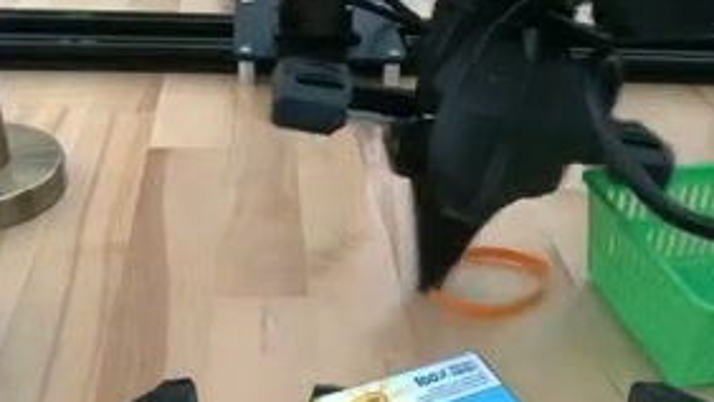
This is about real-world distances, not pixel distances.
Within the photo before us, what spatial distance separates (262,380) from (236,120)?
0.825ft

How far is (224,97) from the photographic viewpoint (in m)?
0.588

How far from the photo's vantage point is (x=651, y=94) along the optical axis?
2.125 ft

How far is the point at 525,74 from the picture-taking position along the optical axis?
0.286m

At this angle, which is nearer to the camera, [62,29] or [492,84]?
[492,84]

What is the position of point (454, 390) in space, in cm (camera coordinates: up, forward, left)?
(-7.3, 31.0, -3.7)

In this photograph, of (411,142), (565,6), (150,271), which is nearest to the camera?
(565,6)

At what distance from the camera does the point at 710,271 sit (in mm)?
438

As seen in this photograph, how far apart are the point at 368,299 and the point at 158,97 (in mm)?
260

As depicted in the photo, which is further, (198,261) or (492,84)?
(198,261)

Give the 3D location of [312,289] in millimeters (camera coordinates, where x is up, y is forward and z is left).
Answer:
(-44, 405, 22)

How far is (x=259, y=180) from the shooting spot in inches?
19.36

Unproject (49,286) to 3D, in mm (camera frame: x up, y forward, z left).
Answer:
(-42, 393, 149)

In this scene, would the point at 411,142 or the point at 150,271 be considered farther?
the point at 150,271

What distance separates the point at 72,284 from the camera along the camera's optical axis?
0.396 meters

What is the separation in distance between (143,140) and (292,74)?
0.210 m

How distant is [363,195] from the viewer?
1.590 feet

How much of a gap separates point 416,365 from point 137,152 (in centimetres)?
24.3

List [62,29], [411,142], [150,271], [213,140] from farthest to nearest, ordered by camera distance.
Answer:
[62,29]
[213,140]
[150,271]
[411,142]

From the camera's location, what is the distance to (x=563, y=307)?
405 mm

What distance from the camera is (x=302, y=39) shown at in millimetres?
612

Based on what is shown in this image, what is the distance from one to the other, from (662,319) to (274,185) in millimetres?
234

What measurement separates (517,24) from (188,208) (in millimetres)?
236
